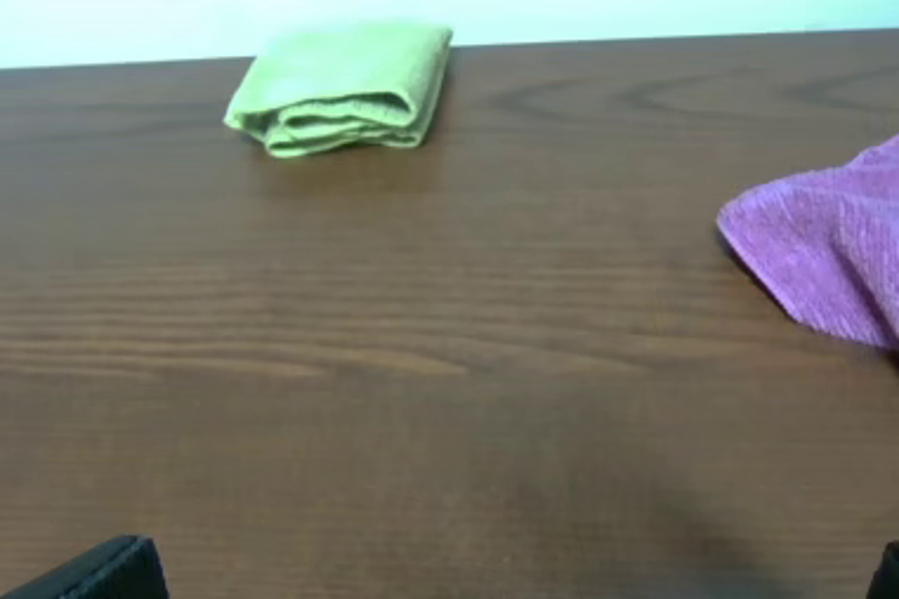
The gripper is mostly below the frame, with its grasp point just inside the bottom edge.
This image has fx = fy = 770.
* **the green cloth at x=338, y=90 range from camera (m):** 0.452
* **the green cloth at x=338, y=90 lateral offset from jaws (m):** left 0.100
